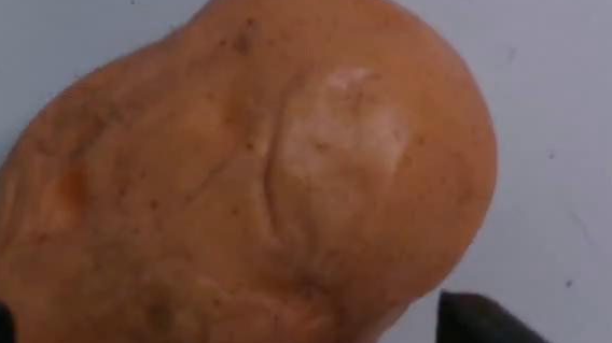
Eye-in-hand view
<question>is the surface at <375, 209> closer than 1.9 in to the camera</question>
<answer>No.</answer>
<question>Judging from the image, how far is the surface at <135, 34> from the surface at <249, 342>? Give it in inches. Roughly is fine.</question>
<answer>3</answer>
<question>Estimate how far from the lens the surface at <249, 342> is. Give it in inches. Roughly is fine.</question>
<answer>4</answer>
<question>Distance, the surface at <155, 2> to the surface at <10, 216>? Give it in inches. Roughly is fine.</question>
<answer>2</answer>
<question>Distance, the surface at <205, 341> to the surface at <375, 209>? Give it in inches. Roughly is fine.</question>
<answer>1</answer>
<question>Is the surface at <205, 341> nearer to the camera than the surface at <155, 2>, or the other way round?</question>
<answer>surface at <205, 341></answer>
